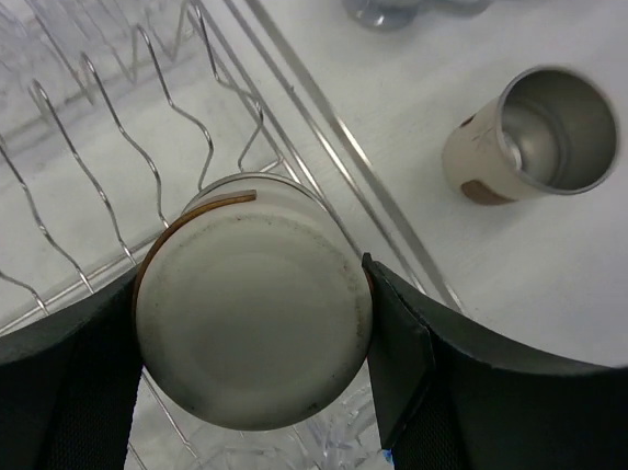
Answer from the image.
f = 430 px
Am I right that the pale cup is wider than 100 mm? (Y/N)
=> N
